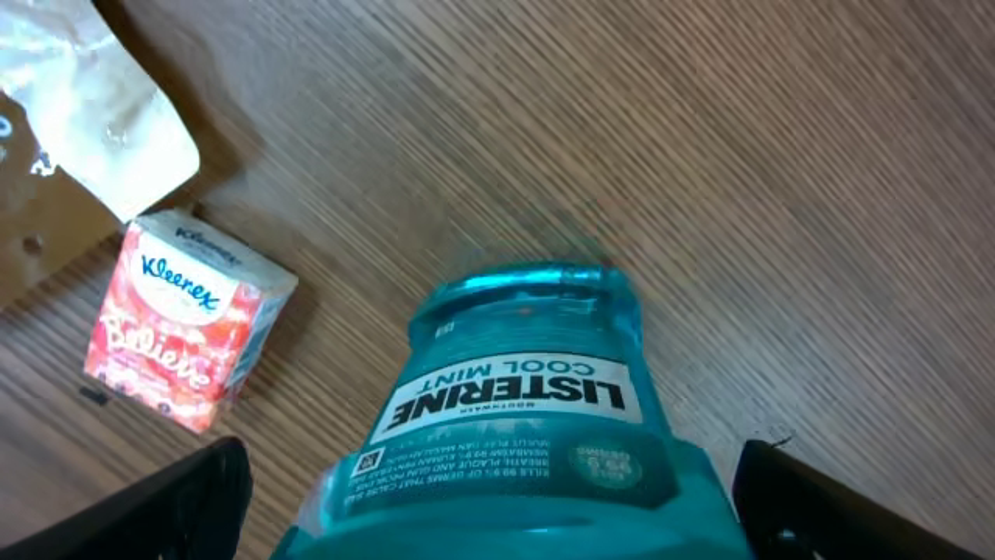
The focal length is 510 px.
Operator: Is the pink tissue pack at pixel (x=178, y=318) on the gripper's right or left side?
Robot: left
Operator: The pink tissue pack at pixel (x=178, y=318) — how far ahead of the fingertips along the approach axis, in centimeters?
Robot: ~8.3cm
